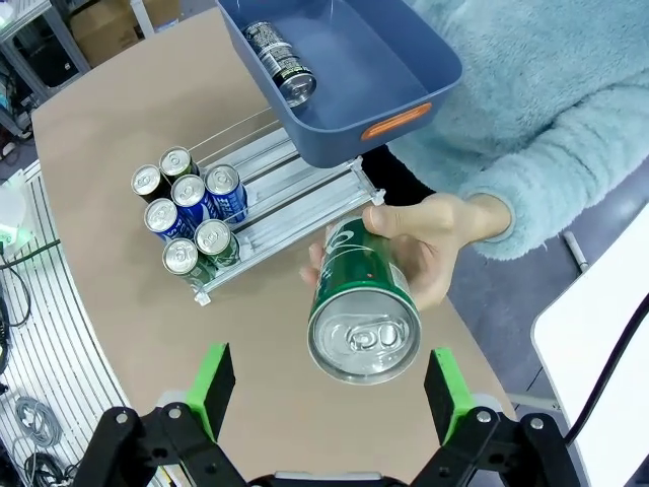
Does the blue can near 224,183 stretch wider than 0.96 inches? yes
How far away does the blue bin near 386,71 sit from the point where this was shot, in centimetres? about 42.4 centimetres
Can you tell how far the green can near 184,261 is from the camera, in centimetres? about 48.1 centimetres
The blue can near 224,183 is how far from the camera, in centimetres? about 51.4 centimetres
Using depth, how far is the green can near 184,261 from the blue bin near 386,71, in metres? about 0.372 metres
